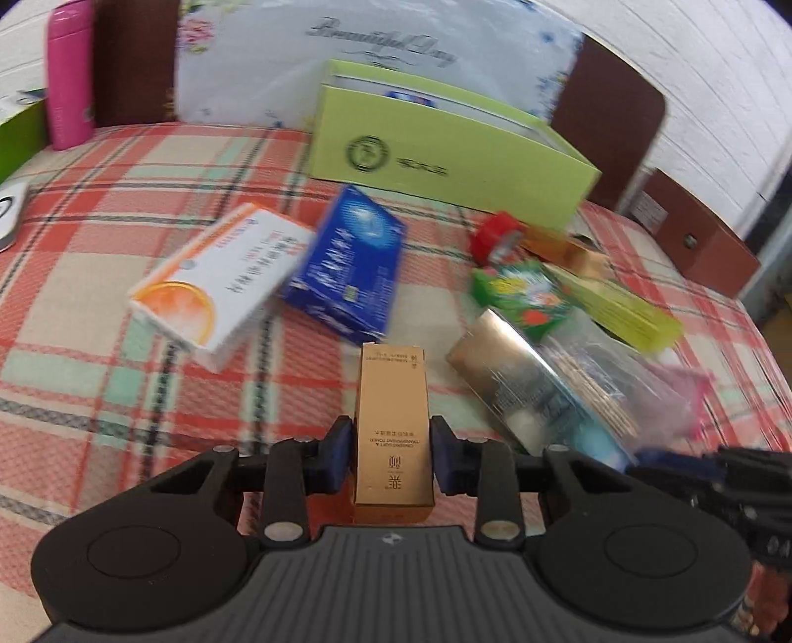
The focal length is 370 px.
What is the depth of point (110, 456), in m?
0.122
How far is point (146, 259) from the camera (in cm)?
19.8
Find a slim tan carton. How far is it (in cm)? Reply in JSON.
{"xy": [394, 487], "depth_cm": 12.2}
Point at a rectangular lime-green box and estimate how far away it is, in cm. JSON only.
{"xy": [389, 130], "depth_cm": 27.1}
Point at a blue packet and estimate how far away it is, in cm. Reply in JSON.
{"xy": [345, 282], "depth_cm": 19.2}
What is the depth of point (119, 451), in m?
0.125
